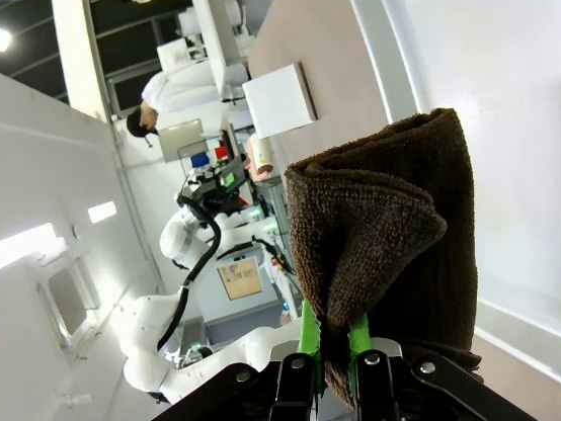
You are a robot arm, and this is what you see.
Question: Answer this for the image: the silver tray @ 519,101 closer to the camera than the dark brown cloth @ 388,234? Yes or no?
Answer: No.

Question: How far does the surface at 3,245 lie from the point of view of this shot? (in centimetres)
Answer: 201.4

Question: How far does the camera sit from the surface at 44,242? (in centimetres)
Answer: 258.0

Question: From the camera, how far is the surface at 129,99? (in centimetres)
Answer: 582.0

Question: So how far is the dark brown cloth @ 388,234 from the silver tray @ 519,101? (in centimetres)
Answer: 16.7

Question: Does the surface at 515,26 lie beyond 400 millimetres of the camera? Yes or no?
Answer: No.

